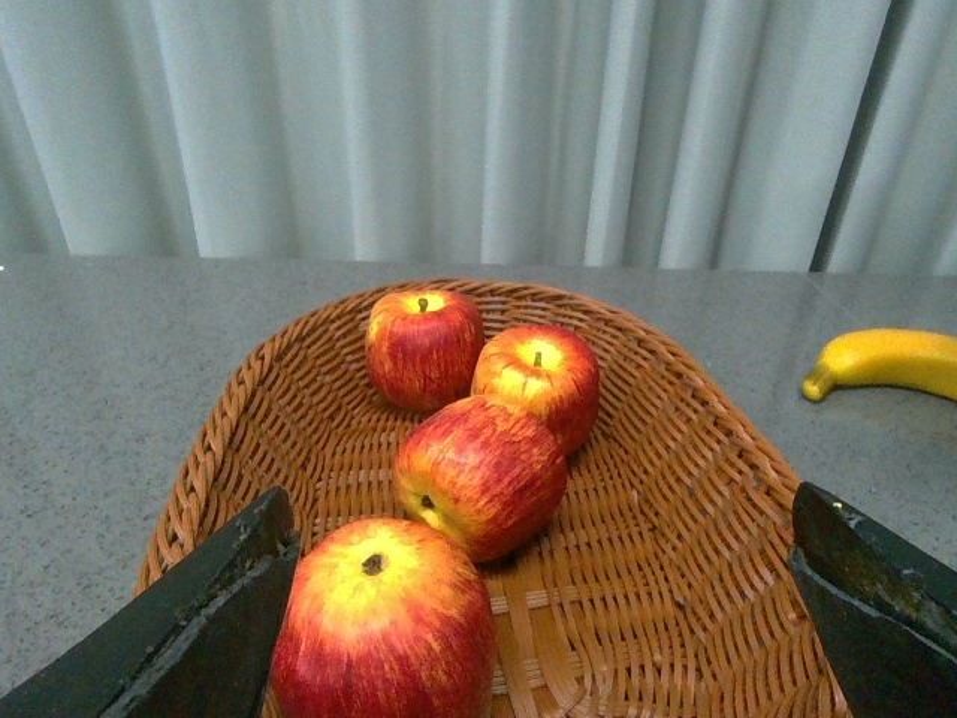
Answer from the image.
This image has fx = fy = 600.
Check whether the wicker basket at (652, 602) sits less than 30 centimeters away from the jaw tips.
Yes
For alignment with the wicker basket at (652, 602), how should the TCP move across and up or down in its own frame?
Right 6.4 centimeters and down 13.9 centimeters
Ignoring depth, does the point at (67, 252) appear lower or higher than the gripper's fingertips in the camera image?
Higher
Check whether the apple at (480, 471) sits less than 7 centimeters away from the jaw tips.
No
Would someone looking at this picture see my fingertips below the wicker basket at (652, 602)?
No
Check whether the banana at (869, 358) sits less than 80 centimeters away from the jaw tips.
Yes
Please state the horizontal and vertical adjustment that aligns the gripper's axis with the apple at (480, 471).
Left 0.8 centimeters and down 8.2 centimeters
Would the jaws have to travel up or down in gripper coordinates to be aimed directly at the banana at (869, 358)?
Down
